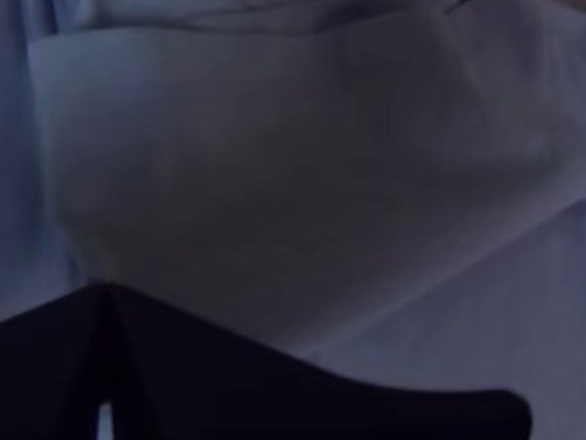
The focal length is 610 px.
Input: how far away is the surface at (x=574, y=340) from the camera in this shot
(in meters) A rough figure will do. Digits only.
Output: 0.22
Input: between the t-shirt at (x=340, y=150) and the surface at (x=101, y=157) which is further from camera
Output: t-shirt at (x=340, y=150)
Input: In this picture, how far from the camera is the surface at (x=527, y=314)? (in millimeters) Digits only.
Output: 209
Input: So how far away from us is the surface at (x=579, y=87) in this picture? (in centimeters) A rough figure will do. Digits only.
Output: 24
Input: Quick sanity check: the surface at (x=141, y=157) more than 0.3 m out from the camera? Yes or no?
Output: no
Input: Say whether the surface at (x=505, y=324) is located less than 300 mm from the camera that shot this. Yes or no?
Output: yes
